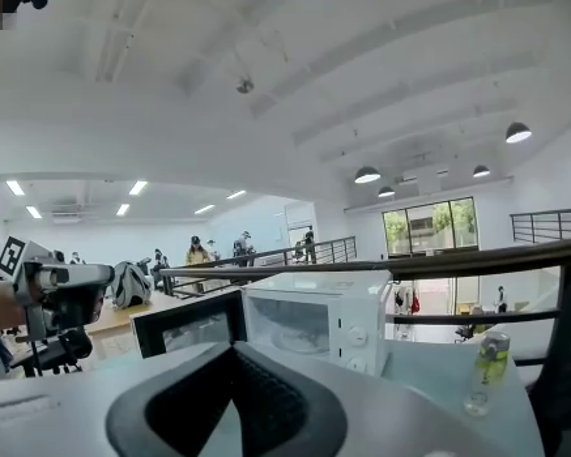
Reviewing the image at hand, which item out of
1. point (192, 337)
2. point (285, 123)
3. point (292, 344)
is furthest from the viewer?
point (285, 123)

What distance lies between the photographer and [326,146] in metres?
5.195

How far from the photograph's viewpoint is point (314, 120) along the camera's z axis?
4.382 metres

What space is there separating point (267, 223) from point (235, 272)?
4529mm

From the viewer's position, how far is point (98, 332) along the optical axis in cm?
78.6

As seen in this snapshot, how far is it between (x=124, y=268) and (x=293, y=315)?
5.425 ft

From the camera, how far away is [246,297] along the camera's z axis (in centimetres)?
65.3

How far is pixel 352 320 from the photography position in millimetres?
440

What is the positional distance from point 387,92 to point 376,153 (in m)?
1.978

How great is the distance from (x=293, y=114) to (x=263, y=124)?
2.204 ft

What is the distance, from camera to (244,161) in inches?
140.90

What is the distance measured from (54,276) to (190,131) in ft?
10.554

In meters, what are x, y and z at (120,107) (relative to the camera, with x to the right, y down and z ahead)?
(-2.035, -1.693, 1.837)

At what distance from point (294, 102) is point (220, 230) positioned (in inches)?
153.15

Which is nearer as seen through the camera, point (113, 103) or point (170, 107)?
point (113, 103)

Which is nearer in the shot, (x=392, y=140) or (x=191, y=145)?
(x=191, y=145)

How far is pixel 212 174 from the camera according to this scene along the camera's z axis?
297.1cm

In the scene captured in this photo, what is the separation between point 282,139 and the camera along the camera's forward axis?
4577 mm

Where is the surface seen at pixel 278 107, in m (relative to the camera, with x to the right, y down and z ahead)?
(-0.038, -2.419, 3.749)

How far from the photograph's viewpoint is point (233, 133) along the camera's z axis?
3.408m

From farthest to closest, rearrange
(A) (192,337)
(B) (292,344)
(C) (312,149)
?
1. (C) (312,149)
2. (B) (292,344)
3. (A) (192,337)

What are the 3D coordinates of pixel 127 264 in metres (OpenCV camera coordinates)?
(-1.479, 0.326, 1.469)
